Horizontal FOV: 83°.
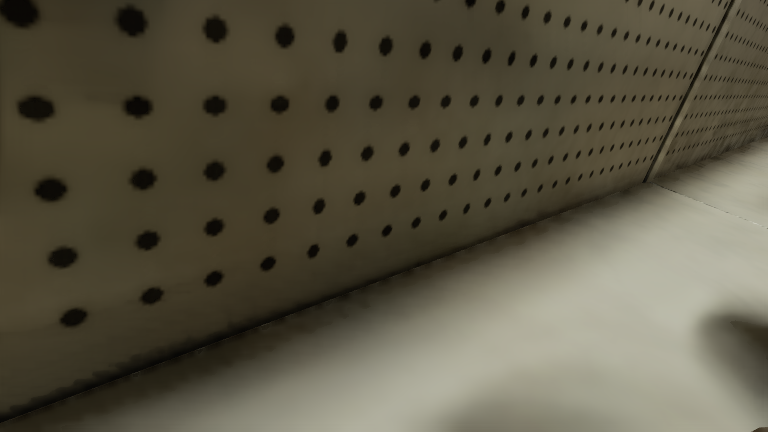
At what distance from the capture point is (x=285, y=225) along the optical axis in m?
0.207

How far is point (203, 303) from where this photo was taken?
19.6 centimetres

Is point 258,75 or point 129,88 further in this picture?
point 258,75

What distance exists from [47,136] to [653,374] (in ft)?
0.980

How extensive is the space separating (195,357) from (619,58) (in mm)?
383

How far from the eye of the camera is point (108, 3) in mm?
125

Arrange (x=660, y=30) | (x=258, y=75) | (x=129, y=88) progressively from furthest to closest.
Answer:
1. (x=660, y=30)
2. (x=258, y=75)
3. (x=129, y=88)

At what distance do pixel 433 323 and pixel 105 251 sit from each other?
0.544ft

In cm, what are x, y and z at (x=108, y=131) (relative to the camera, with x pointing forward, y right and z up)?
(14.0, -8.8, 2.7)

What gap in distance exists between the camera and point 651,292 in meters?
0.327

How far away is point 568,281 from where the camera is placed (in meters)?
0.319

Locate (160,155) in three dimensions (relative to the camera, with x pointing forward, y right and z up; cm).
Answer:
(15.4, -7.9, 2.1)

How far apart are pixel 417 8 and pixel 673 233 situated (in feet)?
1.262

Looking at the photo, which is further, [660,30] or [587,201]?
[587,201]

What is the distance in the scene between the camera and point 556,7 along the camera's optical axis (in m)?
0.272

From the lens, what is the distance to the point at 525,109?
0.994 feet

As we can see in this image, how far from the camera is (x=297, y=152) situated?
0.630 ft

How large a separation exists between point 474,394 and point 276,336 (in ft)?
0.331

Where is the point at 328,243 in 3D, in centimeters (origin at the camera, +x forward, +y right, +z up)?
(23.2, -3.0, -1.5)

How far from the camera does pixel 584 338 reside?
26.3 cm

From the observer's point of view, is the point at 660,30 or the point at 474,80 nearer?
the point at 474,80

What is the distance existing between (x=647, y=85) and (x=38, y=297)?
0.504m

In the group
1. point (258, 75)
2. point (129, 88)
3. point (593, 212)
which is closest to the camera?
point (129, 88)
